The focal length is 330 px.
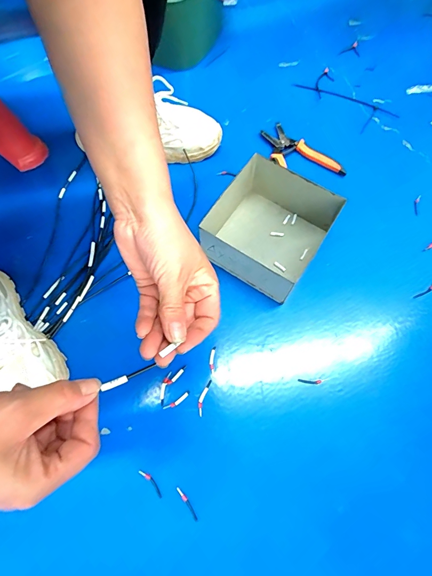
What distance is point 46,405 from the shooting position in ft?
0.726

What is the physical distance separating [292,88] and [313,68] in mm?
73

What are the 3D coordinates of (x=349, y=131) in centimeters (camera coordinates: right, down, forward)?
(25.0, -29.5, 62.6)

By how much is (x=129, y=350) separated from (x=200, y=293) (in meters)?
0.239

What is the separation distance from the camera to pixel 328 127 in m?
0.624

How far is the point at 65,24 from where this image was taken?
0.824 feet

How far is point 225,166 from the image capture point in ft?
1.930

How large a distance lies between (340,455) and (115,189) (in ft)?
1.393

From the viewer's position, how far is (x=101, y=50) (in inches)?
9.92

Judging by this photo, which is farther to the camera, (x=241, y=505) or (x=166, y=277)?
(x=241, y=505)

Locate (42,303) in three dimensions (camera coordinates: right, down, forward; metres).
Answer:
(-0.266, 0.024, 0.510)

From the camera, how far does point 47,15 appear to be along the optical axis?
10.17 inches

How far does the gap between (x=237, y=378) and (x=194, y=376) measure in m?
0.061

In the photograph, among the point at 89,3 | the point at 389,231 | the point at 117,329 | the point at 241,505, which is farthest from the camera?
the point at 389,231

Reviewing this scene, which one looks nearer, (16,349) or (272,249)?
(16,349)

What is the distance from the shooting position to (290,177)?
1.639ft

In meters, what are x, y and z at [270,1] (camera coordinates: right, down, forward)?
(0.119, -0.625, 0.726)

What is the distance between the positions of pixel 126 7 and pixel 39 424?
31.8cm

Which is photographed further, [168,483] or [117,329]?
[117,329]

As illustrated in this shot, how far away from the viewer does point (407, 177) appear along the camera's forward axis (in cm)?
58.0

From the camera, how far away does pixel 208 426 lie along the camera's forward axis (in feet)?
1.480

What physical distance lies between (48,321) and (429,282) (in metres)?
0.590

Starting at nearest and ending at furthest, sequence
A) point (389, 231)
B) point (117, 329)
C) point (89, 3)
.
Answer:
point (89, 3) → point (117, 329) → point (389, 231)
